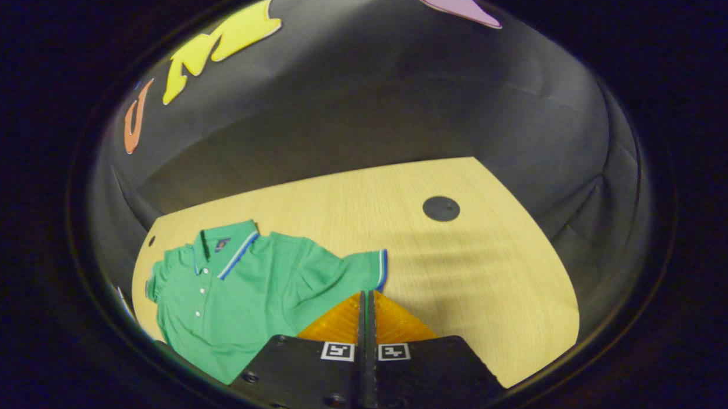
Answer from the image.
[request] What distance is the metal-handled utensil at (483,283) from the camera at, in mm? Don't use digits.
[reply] no metal-handled utensil visible
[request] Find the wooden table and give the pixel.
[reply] (461,271)
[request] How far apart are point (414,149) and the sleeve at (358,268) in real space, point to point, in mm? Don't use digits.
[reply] two hundred seventy-two millimetres
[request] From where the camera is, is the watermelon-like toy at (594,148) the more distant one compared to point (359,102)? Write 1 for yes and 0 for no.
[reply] watermelon-like toy not visible
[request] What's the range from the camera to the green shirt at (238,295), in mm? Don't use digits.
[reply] one hundred eighty-three millimetres
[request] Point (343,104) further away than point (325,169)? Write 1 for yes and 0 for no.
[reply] 0
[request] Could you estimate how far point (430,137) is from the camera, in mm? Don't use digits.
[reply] three hundred eighteen millimetres
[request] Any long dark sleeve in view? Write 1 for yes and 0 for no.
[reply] 0
